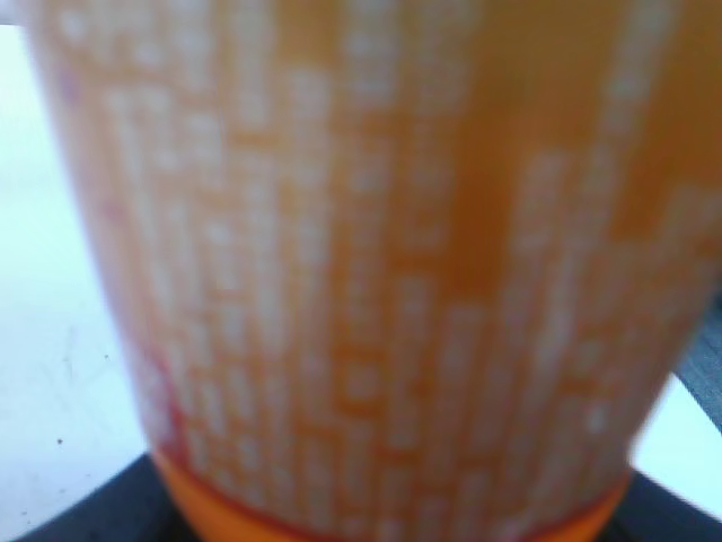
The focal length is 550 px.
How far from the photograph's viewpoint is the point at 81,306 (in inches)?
7.74

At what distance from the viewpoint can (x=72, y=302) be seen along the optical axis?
19.8cm

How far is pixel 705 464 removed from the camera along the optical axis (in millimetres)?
167

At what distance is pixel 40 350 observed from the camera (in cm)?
18.3

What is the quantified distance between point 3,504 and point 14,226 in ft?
0.413

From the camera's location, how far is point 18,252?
0.718 ft

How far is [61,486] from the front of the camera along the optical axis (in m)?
0.149

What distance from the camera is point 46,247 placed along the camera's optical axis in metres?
0.220

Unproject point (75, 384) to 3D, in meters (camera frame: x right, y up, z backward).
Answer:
(-0.088, -0.041, -0.173)

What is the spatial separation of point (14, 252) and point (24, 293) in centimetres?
2.6

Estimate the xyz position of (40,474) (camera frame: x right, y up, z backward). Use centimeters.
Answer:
(-8.7, -6.0, -15.1)

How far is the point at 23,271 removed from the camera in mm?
211

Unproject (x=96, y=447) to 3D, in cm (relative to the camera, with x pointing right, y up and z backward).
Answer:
(-7.4, -5.5, -15.7)

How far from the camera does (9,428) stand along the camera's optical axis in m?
0.161
